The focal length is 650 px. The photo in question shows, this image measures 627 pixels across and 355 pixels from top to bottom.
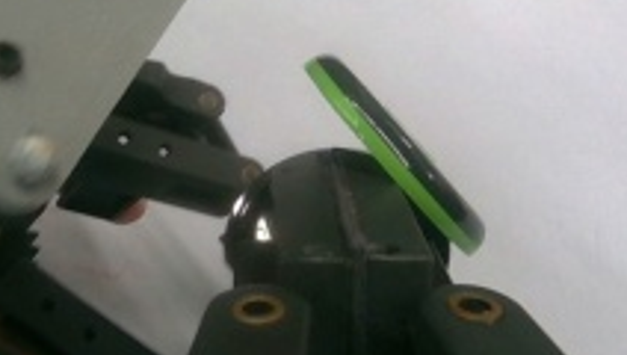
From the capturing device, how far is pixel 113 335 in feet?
0.362

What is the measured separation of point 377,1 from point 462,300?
9.30 inches

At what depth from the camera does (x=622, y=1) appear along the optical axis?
294 mm

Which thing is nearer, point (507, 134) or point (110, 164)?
point (110, 164)

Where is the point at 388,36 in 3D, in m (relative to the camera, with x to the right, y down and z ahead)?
(0.033, -0.063, 0.291)

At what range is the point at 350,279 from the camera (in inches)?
3.69

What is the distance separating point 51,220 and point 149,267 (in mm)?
47

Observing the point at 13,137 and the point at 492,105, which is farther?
the point at 492,105

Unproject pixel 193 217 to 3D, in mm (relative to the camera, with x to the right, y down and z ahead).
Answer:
(-46, 15, 243)

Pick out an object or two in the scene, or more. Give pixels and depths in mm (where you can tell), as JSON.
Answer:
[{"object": "green-edged flip lid", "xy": [394, 152], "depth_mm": 118}, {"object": "black cap", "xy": [252, 229]}]

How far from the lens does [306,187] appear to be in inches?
4.64

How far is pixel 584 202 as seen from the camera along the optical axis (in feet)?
0.785

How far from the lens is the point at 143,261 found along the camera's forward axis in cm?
23.4

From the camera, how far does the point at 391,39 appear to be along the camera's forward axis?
289 millimetres

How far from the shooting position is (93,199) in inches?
6.57

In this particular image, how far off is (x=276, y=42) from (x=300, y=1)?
0.029 meters

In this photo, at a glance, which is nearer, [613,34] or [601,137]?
[601,137]
